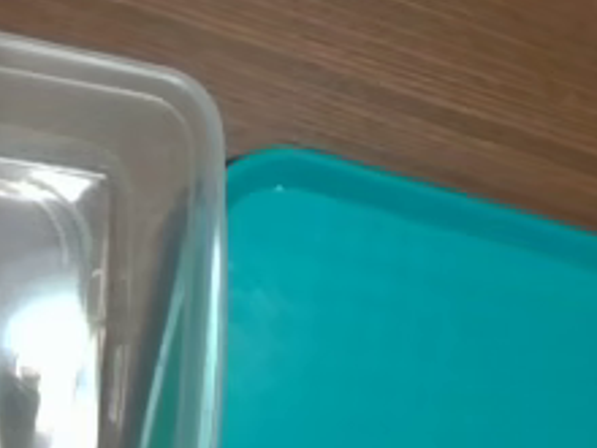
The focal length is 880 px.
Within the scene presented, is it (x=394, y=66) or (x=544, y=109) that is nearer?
(x=394, y=66)

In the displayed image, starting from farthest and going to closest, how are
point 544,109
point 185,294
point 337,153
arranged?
point 544,109, point 337,153, point 185,294

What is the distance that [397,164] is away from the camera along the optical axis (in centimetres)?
41.7

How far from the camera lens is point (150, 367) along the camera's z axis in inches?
13.60

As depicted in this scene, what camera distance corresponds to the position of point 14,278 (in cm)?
34.0

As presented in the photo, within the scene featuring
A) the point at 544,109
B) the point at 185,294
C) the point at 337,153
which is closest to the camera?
the point at 185,294

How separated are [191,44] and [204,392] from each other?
182 millimetres

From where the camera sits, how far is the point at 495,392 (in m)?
0.417

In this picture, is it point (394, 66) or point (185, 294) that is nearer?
point (185, 294)

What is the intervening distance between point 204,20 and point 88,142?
0.080m

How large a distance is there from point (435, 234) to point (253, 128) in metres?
0.099

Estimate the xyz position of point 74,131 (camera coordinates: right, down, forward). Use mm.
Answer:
(-87, -35, 345)

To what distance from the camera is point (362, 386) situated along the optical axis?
15.38 inches

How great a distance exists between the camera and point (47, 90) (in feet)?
0.882

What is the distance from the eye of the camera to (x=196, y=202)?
267 mm

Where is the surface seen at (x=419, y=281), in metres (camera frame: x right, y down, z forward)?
(0.056, 0.027, 0.409)

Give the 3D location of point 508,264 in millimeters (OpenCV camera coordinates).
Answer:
(102, 20, 430)

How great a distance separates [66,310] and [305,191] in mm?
116

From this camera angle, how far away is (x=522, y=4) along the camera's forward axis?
0.458m

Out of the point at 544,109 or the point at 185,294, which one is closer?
the point at 185,294

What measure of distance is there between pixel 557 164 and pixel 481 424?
0.140m

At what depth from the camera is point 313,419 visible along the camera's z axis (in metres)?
0.380

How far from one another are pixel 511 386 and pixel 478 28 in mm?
177
